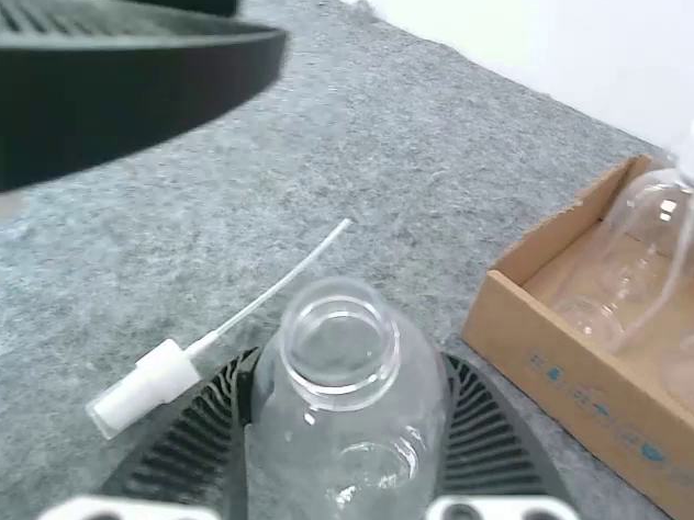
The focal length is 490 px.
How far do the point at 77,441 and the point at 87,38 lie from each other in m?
0.18

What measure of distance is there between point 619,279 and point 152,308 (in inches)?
10.36

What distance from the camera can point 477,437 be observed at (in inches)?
3.83

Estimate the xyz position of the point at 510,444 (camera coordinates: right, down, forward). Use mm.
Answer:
(31, 35, 93)

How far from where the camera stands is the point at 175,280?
10.42 inches

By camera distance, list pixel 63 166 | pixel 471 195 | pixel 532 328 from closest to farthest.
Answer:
pixel 63 166 < pixel 532 328 < pixel 471 195

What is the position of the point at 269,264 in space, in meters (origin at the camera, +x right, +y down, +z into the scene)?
(-0.043, 0.003, 0.278)

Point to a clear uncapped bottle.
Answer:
[343, 418]

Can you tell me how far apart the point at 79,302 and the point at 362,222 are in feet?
0.53

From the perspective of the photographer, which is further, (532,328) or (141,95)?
(532,328)

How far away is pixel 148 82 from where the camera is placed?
7.9 centimetres

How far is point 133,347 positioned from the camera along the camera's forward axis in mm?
236

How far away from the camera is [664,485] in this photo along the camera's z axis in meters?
0.20

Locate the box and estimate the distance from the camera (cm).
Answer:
(566, 347), 20.3 cm

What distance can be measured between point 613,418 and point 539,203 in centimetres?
17.6

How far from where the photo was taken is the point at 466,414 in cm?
10.4

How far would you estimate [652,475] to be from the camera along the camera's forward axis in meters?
0.20

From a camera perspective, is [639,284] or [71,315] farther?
[639,284]

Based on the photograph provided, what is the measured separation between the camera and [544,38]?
1.403ft
